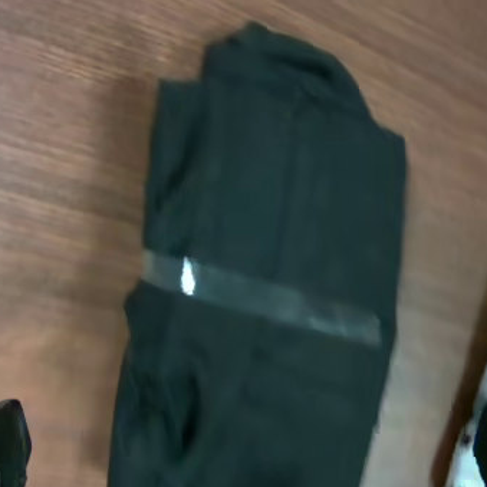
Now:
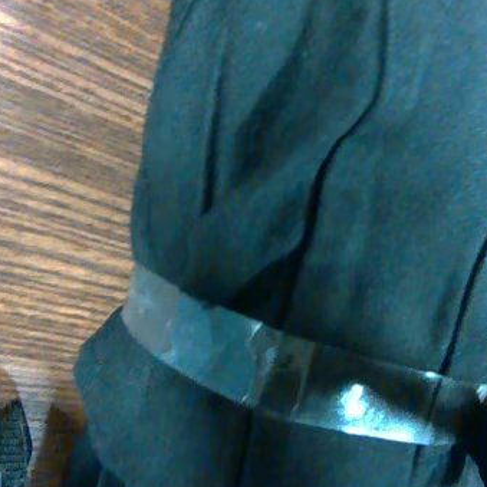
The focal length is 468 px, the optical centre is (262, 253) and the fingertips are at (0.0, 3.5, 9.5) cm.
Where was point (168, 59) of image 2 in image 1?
[150, 169]
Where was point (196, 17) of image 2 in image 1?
[155, 149]
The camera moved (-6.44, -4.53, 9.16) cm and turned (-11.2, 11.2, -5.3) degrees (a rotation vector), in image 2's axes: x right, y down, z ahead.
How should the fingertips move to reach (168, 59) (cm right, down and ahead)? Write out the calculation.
Same point in image 1: (150, 169)
Lens distortion: small
Corrected for the turn = (150, 169) rotated by (11.2, -11.2, 5.3) degrees = (51, 43)
Disparity in x = 51 - 168 = -117 px
Pixels from centre = 51 - 262 = -211 px
Depth = (focal length * move right - pixels from centre * move ahead) / disparity = (468 * (-6.44) - (-211) * 9.16) / (-117) = (-3013.92 - (-1932.76)) / (-117) = -1081.16 / (-117) = 9.2 cm
Right of the camera = (x - centre x) * depth / focal length = (168 - 262) * 9.2 / 468 = -1.8 cm
Down from the camera = (y - centre y) * depth / focal length = (59 - 253) * 9.2 / 468 = -3.8 cm
From the fingertips = (right, down, depth) - fingertips = (-1.8, -3.8, 9.2) - (0.0, 3.5, 9.5) = (-1.8, -7.3, -0.3) cm
Would closing now pinch that exact spot? no
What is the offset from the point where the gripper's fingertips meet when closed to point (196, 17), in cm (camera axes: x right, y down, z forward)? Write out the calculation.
Same point in image 1: (155, 149)
Lens distortion: small
Corrected for the turn = (155, 149) rotated by (11.2, -11.2, 5.3) degrees = (57, 20)
Disparity in x = 57 - 196 = -139 px
Pixels from centre = 57 - 262 = -205 px
Depth = (focal length * move right - pixels from centre * move ahead) / disparity = (468 * (-6.44) - (-205) * 9.16) / (-139) = (-3013.92 - (-1877.8)) / (-139) = -1136.12 / (-139) = 8.2 cm
Right of the camera = (x - centre x) * depth / focal length = (196 - 262) * 8.2 / 468 = -1.2 cm
Down from the camera = (y - centre y) * depth / focal length = (17 - 253) * 8.2 / 468 = -4.1 cm
From the fingertips = (right, down, depth) - fingertips = (-1.2, -4.1, 8.2) - (0.0, 3.5, 9.5) = (-1.2, -7.6, -1.3) cm
Would closing now pinch that exact spot? no
